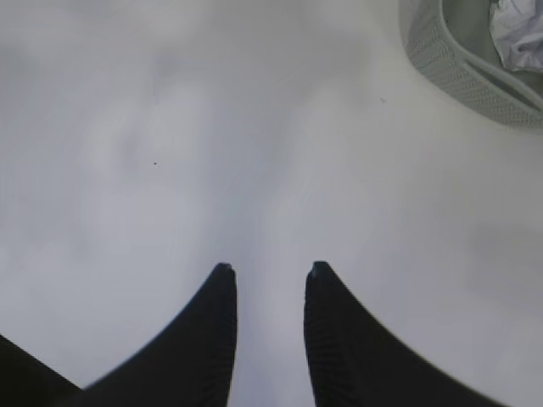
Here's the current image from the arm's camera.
How far past the fingertips, in the pointing direction, is the paper located at <517, 30>?
=> 0.249m
In gripper-forward terms, how far away is the basket located at <462, 64> from the tips?
=> 0.177m
Do we move right or left to line up with the paper located at <517, 30>?
=> Right
what's the side-to-side gap from the fingers to the basket located at <462, 64>
=> Right: 0.128m
